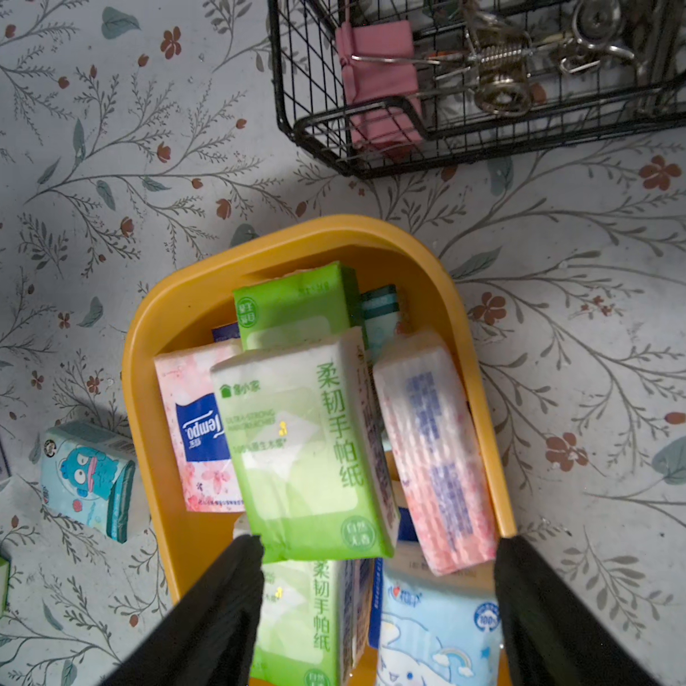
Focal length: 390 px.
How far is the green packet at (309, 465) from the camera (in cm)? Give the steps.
Real size ≈ 7.4 cm
Edges: (285, 349), (329, 559)
Size in the image = √((329 − 285)² + (559 − 349)²) = 215 px
Distance = focal length × real size ÷ size in the image = 390 × 7.4 ÷ 215 = 13.4 cm
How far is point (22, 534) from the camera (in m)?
0.327
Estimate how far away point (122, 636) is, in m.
0.302
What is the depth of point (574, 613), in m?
0.068
